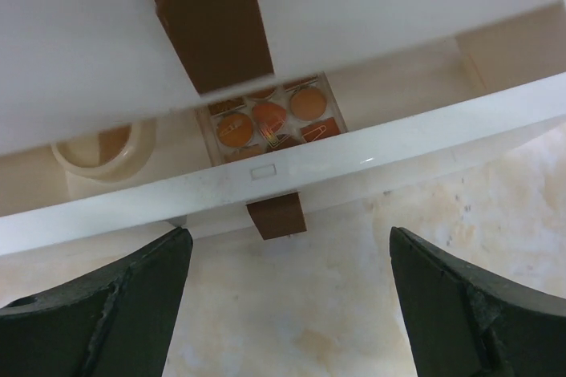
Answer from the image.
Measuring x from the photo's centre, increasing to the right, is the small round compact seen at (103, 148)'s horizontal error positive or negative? negative
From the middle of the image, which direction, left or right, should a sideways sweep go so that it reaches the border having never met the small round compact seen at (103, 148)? right
